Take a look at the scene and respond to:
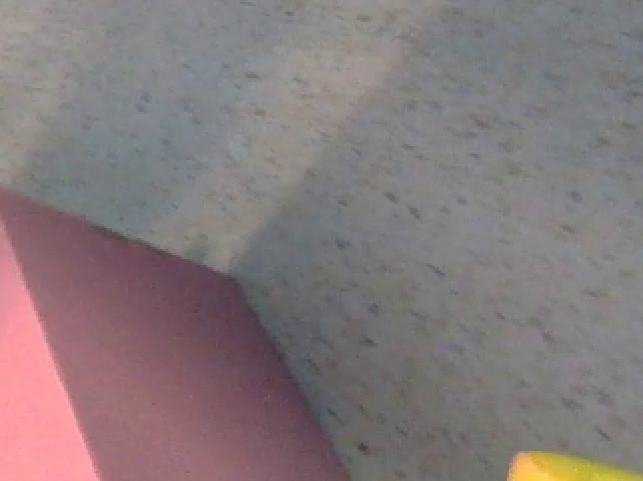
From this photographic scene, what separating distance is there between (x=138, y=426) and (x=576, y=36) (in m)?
0.192

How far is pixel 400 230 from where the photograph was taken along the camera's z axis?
0.952ft

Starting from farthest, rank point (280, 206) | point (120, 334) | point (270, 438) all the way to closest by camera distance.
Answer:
point (280, 206) > point (270, 438) > point (120, 334)

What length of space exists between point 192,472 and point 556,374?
12.0 centimetres

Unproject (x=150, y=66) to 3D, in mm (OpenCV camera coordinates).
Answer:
(-84, -86, 376)

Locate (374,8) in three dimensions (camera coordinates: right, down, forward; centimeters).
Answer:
(2.1, -9.3, 31.6)

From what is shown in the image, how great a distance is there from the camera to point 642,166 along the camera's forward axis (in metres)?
0.254

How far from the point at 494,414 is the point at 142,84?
22.5 cm

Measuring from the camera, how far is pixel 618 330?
248mm

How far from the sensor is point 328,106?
1.040 feet

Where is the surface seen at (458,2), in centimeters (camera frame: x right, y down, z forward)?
(5.1, -8.9, 29.7)

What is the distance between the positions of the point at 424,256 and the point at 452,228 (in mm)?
14

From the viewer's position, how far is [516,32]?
284mm

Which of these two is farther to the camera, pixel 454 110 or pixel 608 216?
pixel 454 110

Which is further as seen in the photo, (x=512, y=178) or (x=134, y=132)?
(x=134, y=132)

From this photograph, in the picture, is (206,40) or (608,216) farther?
(206,40)

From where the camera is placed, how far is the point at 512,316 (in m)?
0.265

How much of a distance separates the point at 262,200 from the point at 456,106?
8.7cm

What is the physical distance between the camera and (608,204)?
257mm

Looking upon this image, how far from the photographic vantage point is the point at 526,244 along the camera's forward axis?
0.267 m

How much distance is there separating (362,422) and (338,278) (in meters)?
0.053

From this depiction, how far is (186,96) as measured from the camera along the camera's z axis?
14.11 inches

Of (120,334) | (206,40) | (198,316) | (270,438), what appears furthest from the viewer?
(206,40)
